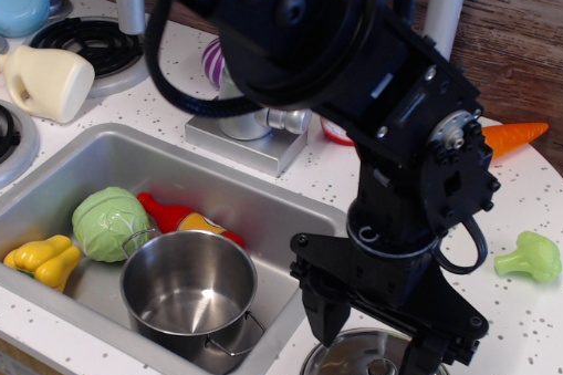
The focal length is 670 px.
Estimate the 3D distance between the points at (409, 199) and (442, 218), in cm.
1.8
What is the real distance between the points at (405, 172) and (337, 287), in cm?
10.0
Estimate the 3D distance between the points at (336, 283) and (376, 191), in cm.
8.8
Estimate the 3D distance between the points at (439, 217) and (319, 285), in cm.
9.6
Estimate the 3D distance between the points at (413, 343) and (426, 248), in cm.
6.7
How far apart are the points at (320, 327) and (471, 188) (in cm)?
13.4
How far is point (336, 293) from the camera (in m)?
0.346
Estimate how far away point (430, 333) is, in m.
0.318
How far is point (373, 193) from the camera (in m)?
0.270
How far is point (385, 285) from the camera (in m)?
0.305
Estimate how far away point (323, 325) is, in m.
0.359
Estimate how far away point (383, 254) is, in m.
0.276
